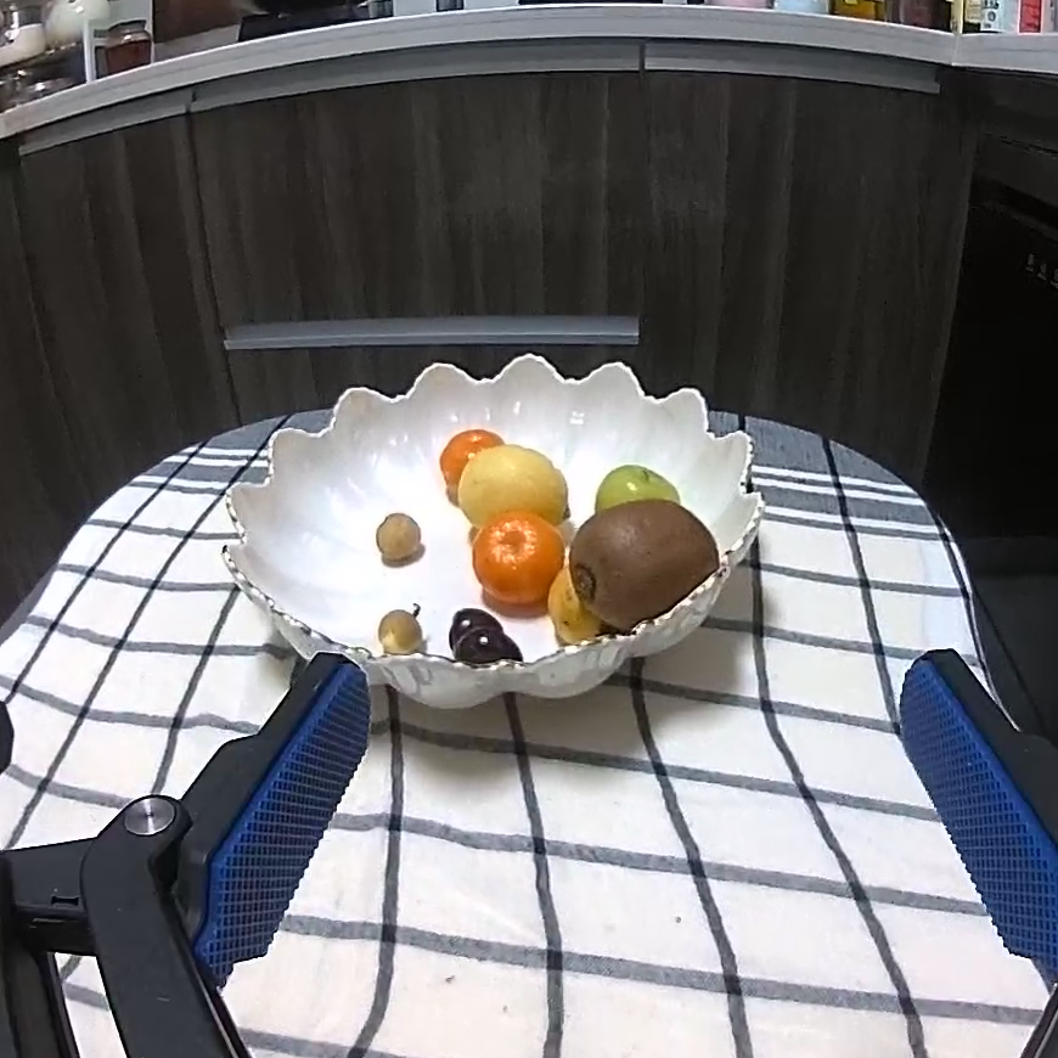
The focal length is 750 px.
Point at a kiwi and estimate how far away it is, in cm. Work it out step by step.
Position in the image: (645, 561)
Edges: (582, 604), (691, 513)
Size in the image = sqrt((691 - 582)^2 + (604 - 513)^2) = 142 px
True size ≈ 6.0 cm
Distance = focal length * true size / size in the image = 750 * 6.0 / 142 = 31.7 cm
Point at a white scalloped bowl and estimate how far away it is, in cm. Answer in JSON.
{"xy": [332, 490], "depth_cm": 43.7}
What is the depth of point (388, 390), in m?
0.99
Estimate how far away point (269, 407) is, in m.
1.00
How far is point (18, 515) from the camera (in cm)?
90.0
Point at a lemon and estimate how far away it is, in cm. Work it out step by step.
Position in the image: (511, 482)
Edges: (456, 487), (565, 481)
Size in the image = sqrt((565 - 456)^2 + (487 - 481)^2) = 109 px
True size ≈ 6.2 cm
Distance = focal length * true size / size in the image = 750 * 6.2 / 109 = 42.7 cm
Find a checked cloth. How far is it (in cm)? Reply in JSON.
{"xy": [624, 856], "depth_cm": 26.4}
